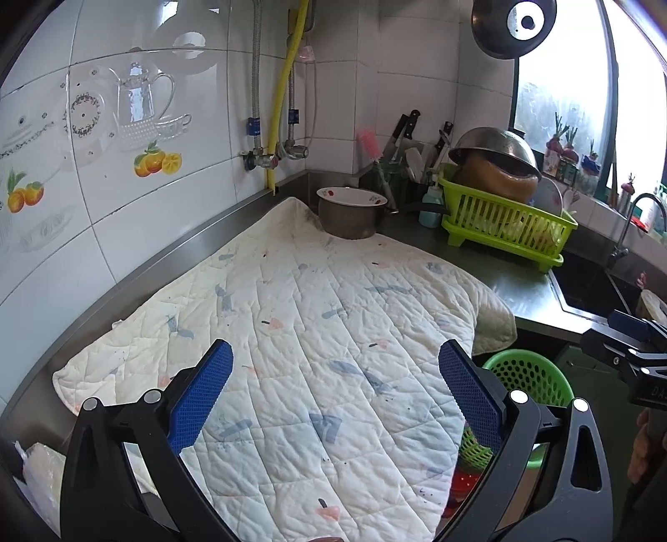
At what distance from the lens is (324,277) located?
51.8 cm

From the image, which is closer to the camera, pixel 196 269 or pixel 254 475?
pixel 254 475

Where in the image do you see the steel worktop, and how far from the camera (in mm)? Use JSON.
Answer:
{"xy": [517, 284], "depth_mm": 529}

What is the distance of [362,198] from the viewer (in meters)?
0.715

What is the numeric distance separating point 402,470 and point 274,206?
63.2 cm

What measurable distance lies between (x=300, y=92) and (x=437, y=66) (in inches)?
18.86

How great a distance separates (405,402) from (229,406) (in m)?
0.235

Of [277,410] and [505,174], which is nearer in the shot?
[277,410]

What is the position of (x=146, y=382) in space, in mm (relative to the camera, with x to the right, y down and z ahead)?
(-290, 172, 287)

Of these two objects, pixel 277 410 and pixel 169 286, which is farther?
pixel 169 286

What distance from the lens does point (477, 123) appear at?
26.52 inches

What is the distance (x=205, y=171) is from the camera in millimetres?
433

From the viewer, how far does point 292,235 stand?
0.655 meters

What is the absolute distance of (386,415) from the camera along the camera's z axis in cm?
28.8

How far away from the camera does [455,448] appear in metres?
0.244

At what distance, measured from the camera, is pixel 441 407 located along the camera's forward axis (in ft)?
0.963

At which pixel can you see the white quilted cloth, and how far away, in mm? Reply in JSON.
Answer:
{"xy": [300, 334], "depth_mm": 398}

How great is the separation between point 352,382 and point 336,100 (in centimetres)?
70.0

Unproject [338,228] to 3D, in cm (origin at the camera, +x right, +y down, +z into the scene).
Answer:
(0.6, -10.3, 63.7)
